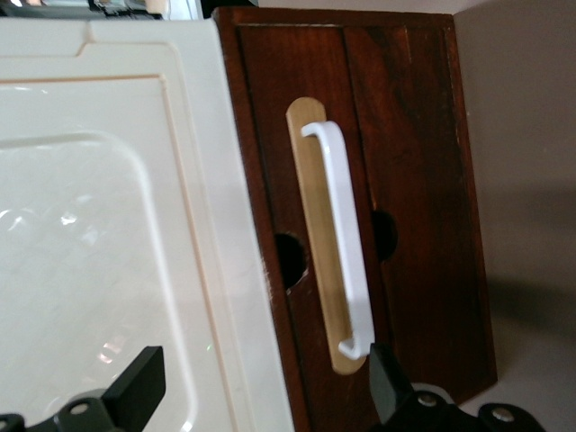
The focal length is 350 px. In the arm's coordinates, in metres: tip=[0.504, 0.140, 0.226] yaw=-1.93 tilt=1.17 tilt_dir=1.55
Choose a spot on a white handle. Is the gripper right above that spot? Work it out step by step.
White handle: pixel (355, 346)
Going straight down, the gripper lands at: (569, 229)
Offset right in the picture ≈ -0.027 m
Offset up in the picture ≈ -0.070 m
Picture right, in the arm's axes = (cos(yaw), sin(yaw)) = (cos(-1.93), sin(-1.93)) = (-0.352, -0.936)
Picture up, in the arm's axes = (-sin(yaw), cos(yaw)) = (0.936, -0.352)
Move = offset right × picture right + offset up × picture up = -0.027 × (-0.352, -0.936) + (-0.070) × (0.936, -0.352) = (-0.056, 0.050) m
Target = tip + move = (0.504, 0.140) + (-0.056, 0.050) = (0.448, 0.190) m
Distance to move = √((-0.056)² + 0.050²) = 0.075 m
Lined up (within 0.02 m)? 0.075 ≥ 0.02, so no
